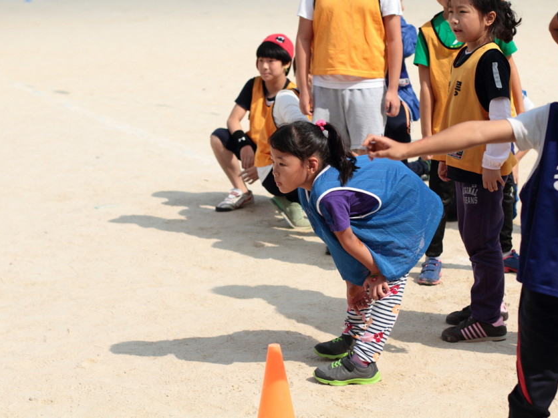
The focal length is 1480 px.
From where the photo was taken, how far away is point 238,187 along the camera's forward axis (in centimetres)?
1393

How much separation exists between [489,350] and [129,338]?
79.5 inches

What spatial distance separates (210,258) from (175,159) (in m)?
6.79

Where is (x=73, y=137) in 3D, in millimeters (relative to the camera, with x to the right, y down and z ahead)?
(-2795, -979, 20158)

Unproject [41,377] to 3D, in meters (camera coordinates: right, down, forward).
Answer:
(-1.18, 0.84, 7.38)

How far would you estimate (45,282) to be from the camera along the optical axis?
10165 millimetres

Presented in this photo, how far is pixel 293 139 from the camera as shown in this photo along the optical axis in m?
6.84

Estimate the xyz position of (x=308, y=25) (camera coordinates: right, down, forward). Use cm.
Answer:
(21, -131, 1058)

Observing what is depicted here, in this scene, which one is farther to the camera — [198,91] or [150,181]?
[198,91]

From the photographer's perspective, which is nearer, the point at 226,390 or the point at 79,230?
the point at 226,390

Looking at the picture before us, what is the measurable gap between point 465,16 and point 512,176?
277 cm

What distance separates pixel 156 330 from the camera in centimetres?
852

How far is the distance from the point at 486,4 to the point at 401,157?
3.11 m

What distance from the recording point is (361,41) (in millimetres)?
10328

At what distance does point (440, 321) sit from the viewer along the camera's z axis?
28.2 ft

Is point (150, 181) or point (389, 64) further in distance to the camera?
point (150, 181)

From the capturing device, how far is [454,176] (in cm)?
787

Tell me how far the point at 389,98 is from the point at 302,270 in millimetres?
1365

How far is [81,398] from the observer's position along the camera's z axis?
6923mm

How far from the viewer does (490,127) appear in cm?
475

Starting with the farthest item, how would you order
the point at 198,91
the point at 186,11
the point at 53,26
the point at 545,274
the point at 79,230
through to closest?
the point at 186,11 > the point at 53,26 > the point at 198,91 > the point at 79,230 > the point at 545,274

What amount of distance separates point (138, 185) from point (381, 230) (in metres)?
8.95

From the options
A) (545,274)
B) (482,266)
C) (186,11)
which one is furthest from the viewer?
(186,11)
